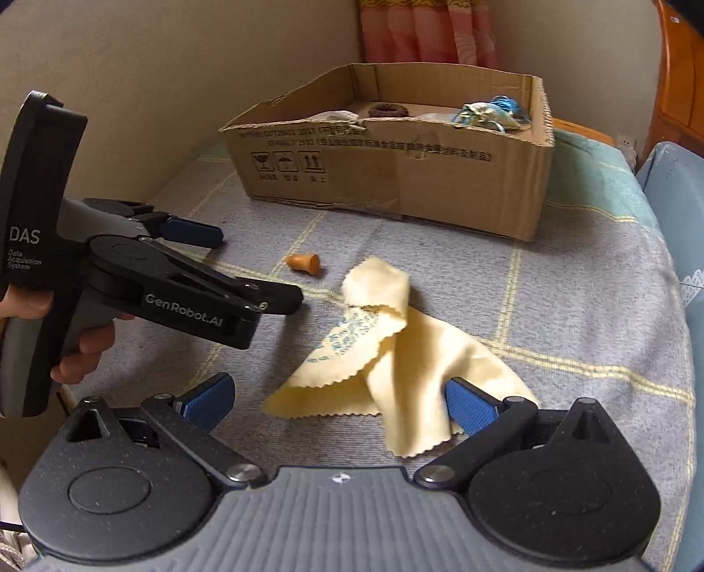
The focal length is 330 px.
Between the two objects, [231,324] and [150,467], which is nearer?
[150,467]

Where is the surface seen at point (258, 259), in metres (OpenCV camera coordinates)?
(-0.061, -0.031, 0.236)

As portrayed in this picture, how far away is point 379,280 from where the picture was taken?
0.179m

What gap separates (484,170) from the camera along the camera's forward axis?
6.66 inches

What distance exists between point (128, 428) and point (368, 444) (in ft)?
0.338

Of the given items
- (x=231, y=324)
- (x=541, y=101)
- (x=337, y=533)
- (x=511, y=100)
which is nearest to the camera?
(x=337, y=533)

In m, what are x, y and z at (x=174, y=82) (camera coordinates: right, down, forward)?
(-0.227, -0.298, 0.327)

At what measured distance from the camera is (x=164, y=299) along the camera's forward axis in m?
0.114

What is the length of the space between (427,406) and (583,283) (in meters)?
0.135

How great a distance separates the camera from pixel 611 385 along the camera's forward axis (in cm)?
12.5

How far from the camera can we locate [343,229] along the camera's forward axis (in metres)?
0.239

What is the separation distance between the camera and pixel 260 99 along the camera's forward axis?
18.72 inches

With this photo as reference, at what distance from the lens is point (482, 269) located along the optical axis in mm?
194

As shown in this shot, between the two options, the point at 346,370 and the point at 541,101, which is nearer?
the point at 346,370

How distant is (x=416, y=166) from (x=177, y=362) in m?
0.196

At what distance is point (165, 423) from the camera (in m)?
0.070

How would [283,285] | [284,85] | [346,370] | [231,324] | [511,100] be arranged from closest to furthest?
[231,324] → [346,370] → [283,285] → [511,100] → [284,85]

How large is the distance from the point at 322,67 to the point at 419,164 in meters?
0.590

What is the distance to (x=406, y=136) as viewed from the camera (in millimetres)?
176

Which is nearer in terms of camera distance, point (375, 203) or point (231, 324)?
point (231, 324)

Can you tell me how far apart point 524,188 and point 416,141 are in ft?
0.231

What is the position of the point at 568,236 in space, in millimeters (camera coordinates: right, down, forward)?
(168, -49, 196)

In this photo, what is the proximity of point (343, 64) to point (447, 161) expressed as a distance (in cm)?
67.7
